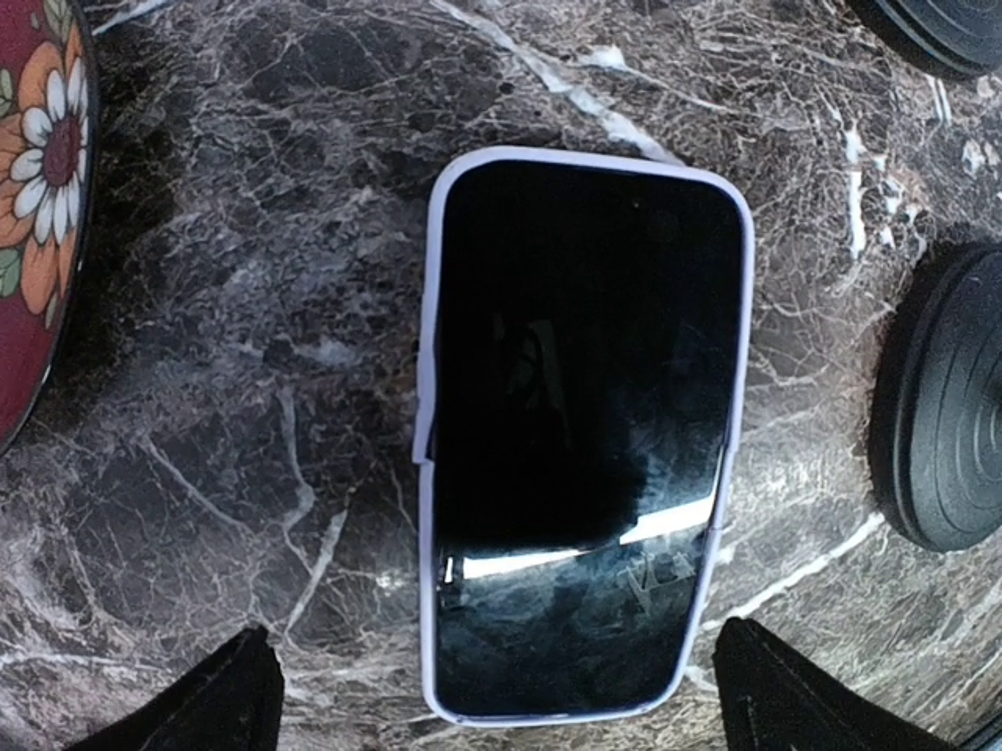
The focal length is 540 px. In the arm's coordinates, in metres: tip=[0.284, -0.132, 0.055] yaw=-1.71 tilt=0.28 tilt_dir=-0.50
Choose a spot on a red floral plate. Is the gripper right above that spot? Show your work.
Red floral plate: at (57, 212)
Spot straight below the gripper: (486, 581)
Offset right in the image ≈ -0.106 m
Offset up in the image ≈ 0.096 m
Image right, in the arm's axes = (cos(yaw), sin(yaw)) = (cos(-1.71), sin(-1.71)) = (-0.139, -0.990)
Image up, in the arm's axes = (-sin(yaw), cos(yaw)) = (0.990, -0.139)
Move = offset right × image right + offset up × image up = -0.106 × (-0.139, -0.990) + 0.096 × (0.990, -0.139) = (0.110, 0.092) m
Target = tip + move = (0.284, -0.132) + (0.110, 0.092) = (0.394, -0.040) m
Length of the move = √(0.110² + 0.092²) = 0.143 m
Lined up (within 0.02 m)? 0.143 ≥ 0.02, so no
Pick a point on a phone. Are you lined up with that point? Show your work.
Phone: at (586, 312)
Spot straight below the gripper: (486, 581)
Offset right in the image ≈ 0.022 m
Offset up in the image ≈ 0.064 m
Image right, in the arm's axes = (cos(yaw), sin(yaw)) = (cos(-1.71), sin(-1.71)) = (-0.139, -0.990)
Image up, in the arm's axes = (-sin(yaw), cos(yaw)) = (0.990, -0.139)
Move = offset right × image right + offset up × image up = 0.022 × (-0.139, -0.990) + 0.064 × (0.990, -0.139) = (0.060, -0.031) m
Target = tip + move = (0.284, -0.132) + (0.060, -0.031) = (0.344, -0.163) m
Length of the move = √(0.060² + (-0.031)²) = 0.068 m
Lined up (within 0.02 m)? 0.068 ≥ 0.02, so no
